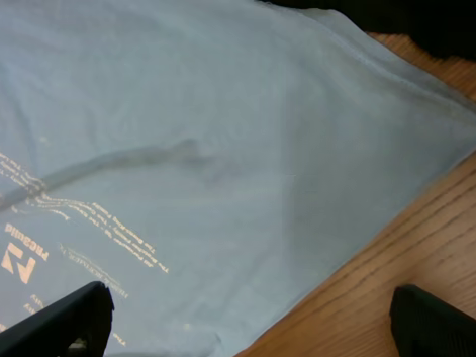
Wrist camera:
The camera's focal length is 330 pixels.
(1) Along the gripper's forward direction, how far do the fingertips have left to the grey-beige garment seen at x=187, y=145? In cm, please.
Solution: around 17.1cm
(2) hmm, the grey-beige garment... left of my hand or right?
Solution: left
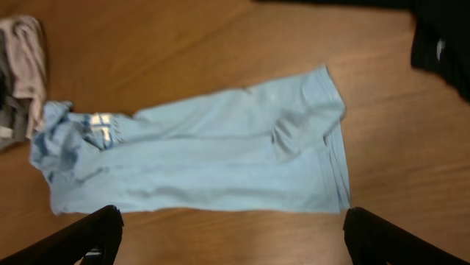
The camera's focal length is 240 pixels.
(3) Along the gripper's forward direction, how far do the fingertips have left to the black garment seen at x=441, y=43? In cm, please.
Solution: around 22.2cm
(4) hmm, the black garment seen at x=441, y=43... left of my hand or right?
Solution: right
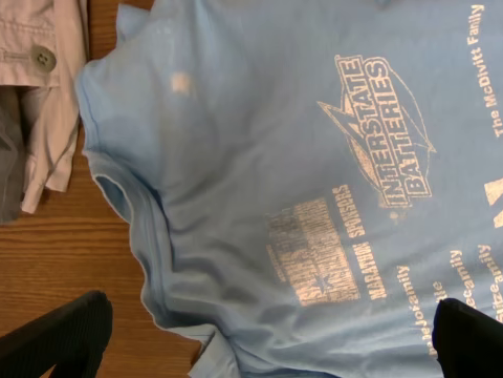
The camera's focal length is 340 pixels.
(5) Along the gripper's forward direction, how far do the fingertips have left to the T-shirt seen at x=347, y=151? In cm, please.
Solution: around 17.0cm
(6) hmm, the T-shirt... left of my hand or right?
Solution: right
